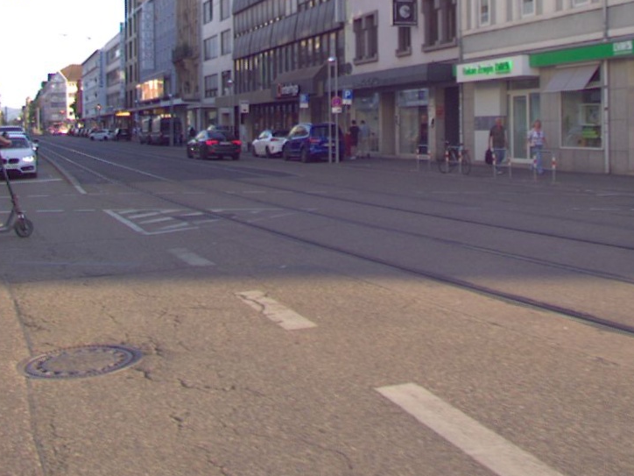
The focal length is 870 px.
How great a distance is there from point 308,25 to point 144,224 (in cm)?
3840

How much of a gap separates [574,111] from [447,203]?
44.7 feet

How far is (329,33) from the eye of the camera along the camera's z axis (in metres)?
45.7

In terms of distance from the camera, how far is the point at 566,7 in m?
26.6

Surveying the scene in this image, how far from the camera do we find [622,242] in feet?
33.1

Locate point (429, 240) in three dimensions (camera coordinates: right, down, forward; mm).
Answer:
(1317, 20, 10280)

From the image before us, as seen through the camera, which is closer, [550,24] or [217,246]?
[217,246]

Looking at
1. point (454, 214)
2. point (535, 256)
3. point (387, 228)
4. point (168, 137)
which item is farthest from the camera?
point (168, 137)

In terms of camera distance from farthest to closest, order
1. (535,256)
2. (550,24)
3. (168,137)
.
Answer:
(168,137) → (550,24) → (535,256)

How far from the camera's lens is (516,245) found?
973 centimetres

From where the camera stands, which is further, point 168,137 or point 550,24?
point 168,137

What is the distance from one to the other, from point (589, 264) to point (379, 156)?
32.4m

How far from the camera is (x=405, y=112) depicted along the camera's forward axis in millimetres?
38671

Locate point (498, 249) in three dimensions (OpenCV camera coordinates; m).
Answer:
(1.98, 0.11, 9.60)

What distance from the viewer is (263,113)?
5931cm

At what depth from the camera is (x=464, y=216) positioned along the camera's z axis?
13.4 metres

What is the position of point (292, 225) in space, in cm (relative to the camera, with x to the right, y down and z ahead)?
(-34, -18, 1219)

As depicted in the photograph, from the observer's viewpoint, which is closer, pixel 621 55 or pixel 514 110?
pixel 621 55

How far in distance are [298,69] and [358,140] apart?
41.8 ft

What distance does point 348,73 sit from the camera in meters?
42.2

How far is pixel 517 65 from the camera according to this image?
28.1m

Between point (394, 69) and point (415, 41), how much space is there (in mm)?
2370

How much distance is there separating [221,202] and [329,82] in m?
20.9
